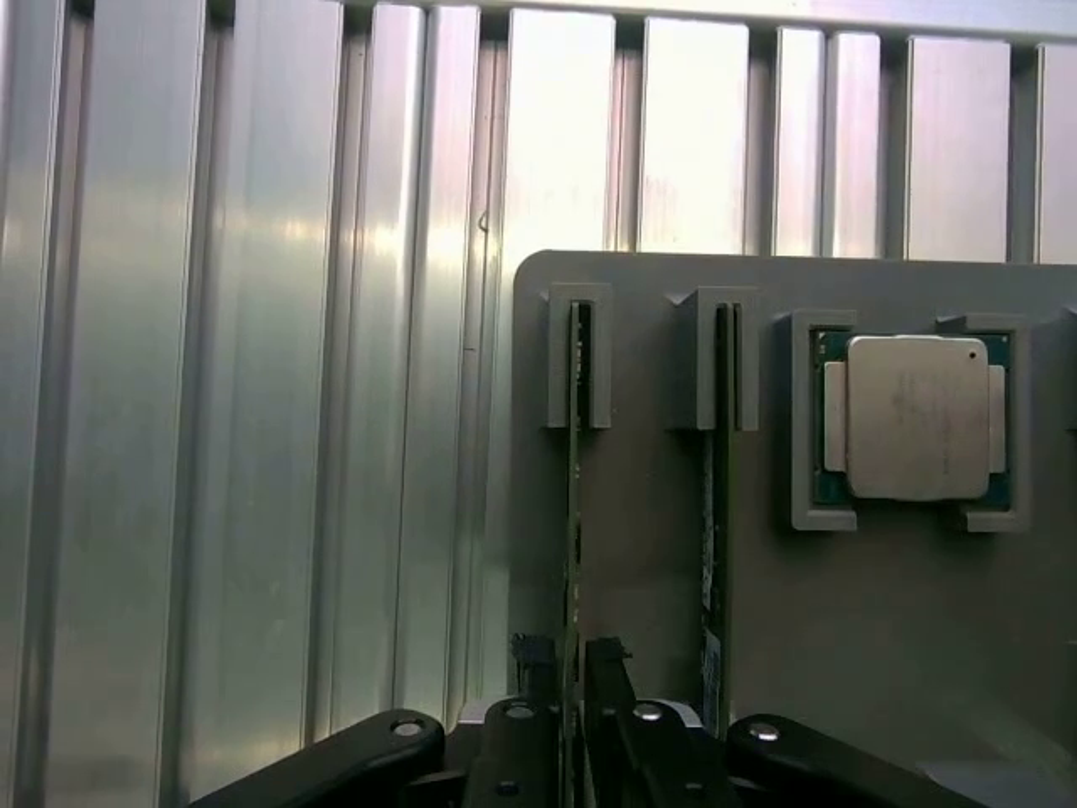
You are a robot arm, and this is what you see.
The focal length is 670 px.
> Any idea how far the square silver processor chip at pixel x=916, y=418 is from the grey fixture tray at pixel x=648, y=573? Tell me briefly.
About 8.1 cm, straight-line.
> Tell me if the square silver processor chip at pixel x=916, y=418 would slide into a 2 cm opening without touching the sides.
no
